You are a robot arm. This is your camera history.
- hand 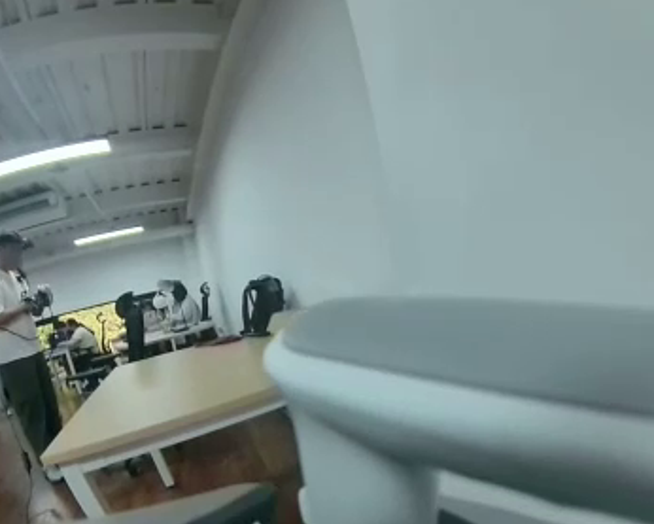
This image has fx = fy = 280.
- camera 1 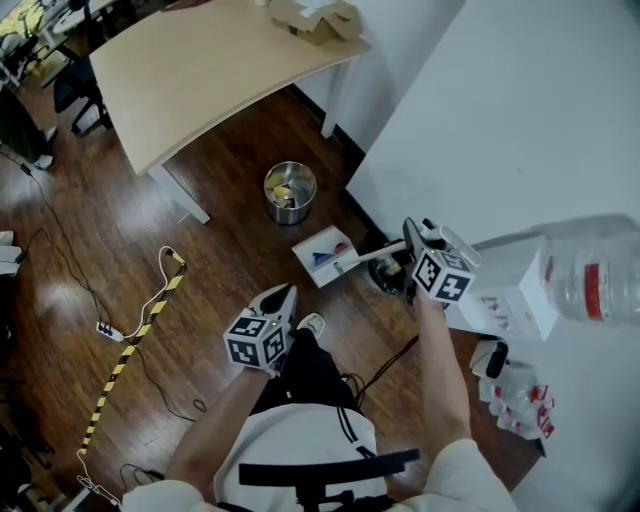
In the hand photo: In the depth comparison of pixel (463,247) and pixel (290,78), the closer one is pixel (463,247).
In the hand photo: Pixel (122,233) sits 4.18 meters from the camera.
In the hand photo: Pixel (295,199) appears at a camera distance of 1.35 meters.
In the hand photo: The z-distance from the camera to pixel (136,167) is 3.69 meters.
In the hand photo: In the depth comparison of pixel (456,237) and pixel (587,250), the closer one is pixel (587,250).
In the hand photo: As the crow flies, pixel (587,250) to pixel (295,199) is 1.22 meters.
